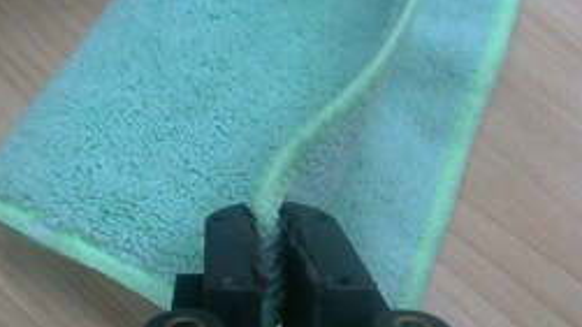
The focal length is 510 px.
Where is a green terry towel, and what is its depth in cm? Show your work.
Position in the image: (274, 77)
Edge pixels: (19, 124), (476, 124)
Span in pixels = 476 - 19 = 457 px
True span ~ 15.1 cm
Distance from the camera = focal length * true span / span in pixels = 510 * 15.1 / 457 = 16.9 cm
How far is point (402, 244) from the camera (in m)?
0.142
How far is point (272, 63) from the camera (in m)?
0.176
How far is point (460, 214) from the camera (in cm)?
15.4
